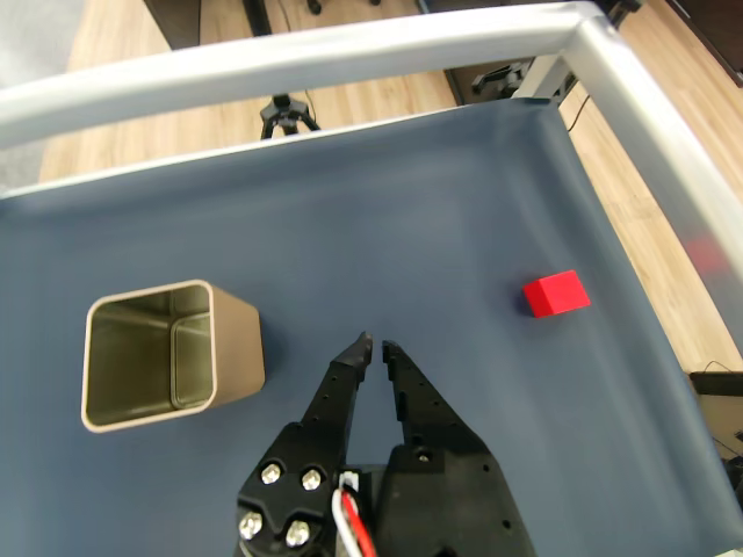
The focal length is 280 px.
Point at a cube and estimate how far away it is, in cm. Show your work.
Position in the image: (555, 294)
Endpoints: (550, 275), (560, 313)
Span in the image = sqrt((560 - 550)**2 + (313 - 275)**2) = 39 px
Real span ~ 3.0 cm
Distance from the camera = focal length * real span / span in the image = 280 * 3.0 / 39 = 21.5 cm
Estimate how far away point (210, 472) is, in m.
0.199
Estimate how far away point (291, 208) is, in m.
0.257
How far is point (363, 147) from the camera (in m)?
0.274
